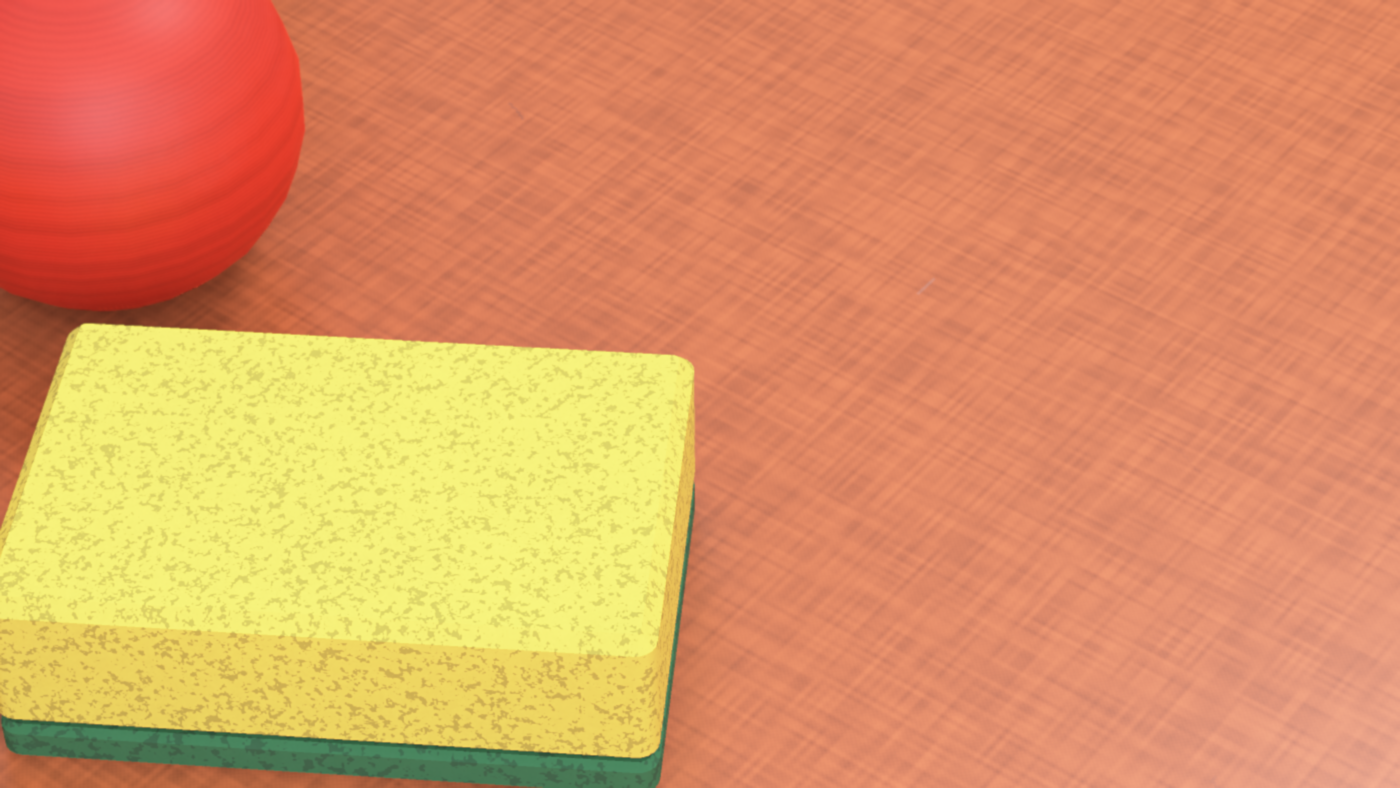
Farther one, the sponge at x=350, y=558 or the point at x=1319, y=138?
Looking at the sponge at x=350, y=558 and the point at x=1319, y=138, the one further back is the point at x=1319, y=138.
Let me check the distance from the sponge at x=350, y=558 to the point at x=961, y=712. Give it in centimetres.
The real-world distance between the sponge at x=350, y=558 and the point at x=961, y=712 is approximately 8.4cm.
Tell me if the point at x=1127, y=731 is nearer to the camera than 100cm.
Yes
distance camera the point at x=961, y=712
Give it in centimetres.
The estimated depth of the point at x=961, y=712 from the camera is 43.9cm.
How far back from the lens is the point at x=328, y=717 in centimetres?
The point at x=328, y=717 is at a depth of 42.3cm.
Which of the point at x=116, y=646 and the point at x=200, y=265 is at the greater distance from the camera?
Between the point at x=116, y=646 and the point at x=200, y=265, the greater distance from the camera belongs to the point at x=200, y=265.
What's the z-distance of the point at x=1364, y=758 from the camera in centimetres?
The distance between the lens and the point at x=1364, y=758 is 43.2cm.
